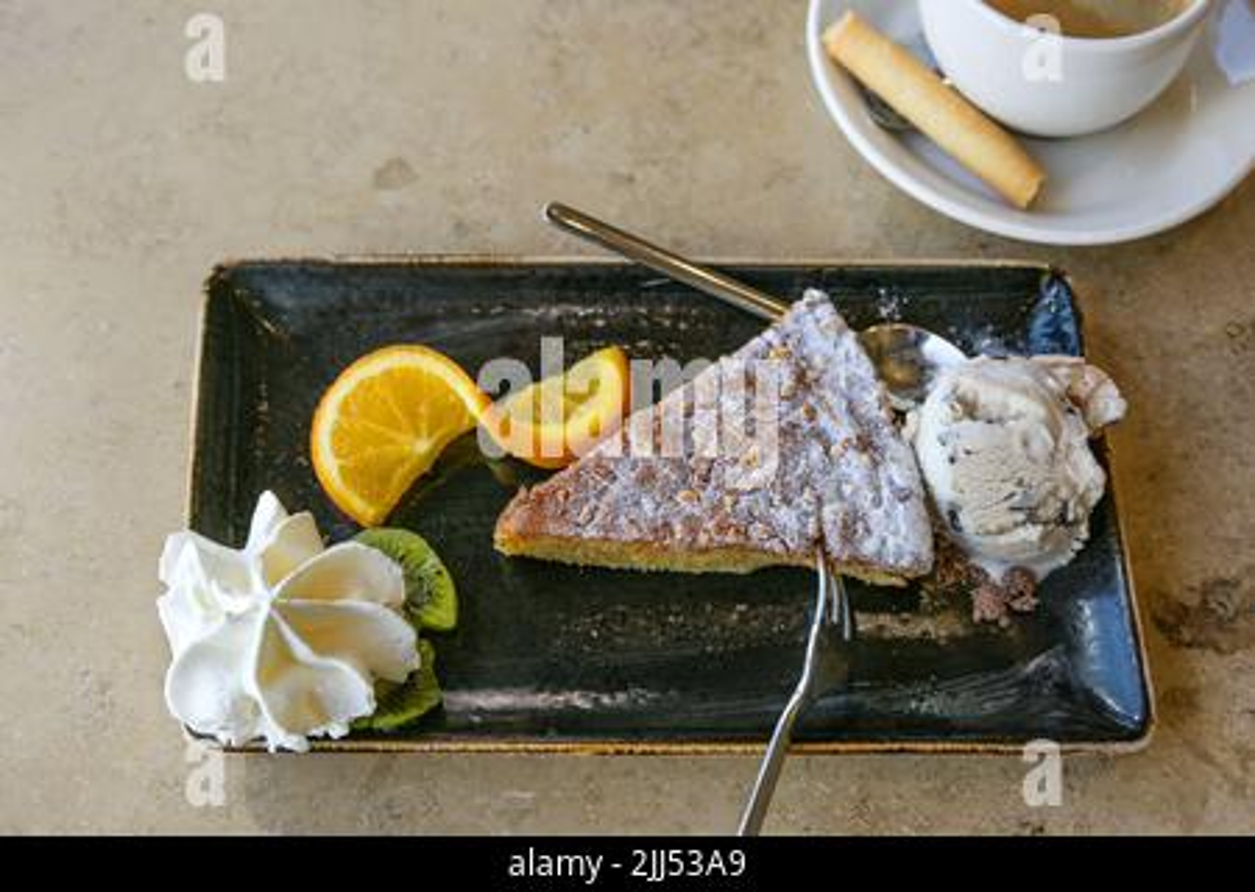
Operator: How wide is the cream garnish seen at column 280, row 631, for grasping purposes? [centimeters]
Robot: 7.1 cm.
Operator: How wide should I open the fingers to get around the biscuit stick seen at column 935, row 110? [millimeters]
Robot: 16 mm.
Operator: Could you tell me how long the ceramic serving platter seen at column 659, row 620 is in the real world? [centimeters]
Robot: 29.7 cm.
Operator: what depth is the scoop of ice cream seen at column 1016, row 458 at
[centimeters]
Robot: 63.8 cm.
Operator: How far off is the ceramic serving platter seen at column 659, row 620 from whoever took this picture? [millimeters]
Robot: 643 mm.
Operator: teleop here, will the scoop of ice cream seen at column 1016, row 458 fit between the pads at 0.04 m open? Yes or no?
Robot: No.
